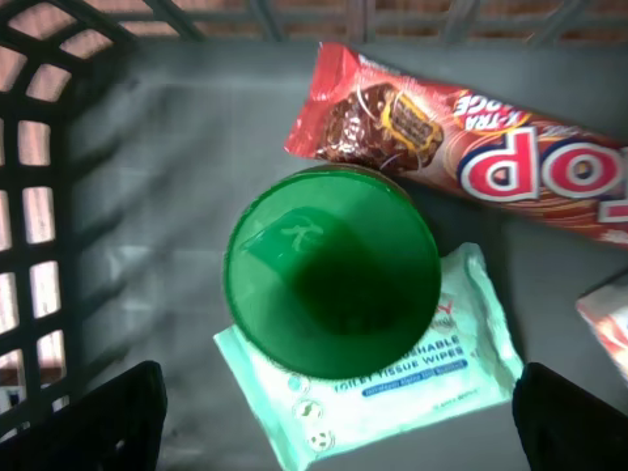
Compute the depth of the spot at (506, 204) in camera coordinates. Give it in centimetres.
About 18.2 cm.
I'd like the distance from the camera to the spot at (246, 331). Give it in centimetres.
About 13.2 cm.
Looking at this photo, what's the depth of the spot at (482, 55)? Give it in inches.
About 7.3 in.
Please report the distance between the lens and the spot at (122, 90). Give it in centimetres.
About 21.1 cm.
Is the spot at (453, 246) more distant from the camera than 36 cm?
No.
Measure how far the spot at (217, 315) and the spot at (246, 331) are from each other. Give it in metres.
About 0.098 m.
